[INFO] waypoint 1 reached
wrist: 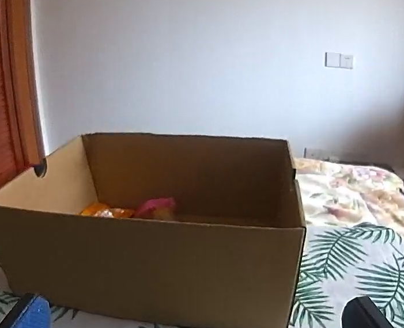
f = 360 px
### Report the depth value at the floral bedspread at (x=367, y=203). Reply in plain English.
Its depth is about 1.12 meters.

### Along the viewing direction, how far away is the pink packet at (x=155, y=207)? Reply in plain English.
It's 0.48 meters away.

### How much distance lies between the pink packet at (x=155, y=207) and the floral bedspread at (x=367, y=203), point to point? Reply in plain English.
About 0.90 meters.

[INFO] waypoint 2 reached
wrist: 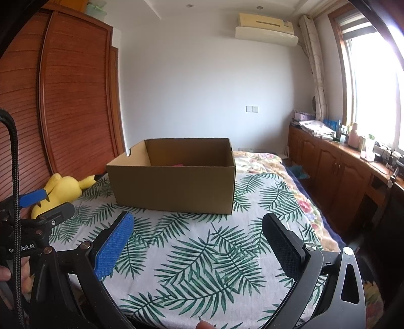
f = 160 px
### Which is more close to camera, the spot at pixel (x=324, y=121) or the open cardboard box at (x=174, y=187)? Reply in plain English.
Closer: the open cardboard box at (x=174, y=187)

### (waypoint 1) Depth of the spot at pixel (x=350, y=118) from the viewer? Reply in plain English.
2.05 meters from the camera.

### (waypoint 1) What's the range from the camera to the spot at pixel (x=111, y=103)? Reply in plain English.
It's about 2.25 meters away.

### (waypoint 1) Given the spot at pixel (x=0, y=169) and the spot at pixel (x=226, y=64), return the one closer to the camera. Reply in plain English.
The spot at pixel (x=0, y=169) is in front.

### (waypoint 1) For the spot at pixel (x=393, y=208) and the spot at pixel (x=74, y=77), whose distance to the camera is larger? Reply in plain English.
The spot at pixel (x=74, y=77) is the farther one.

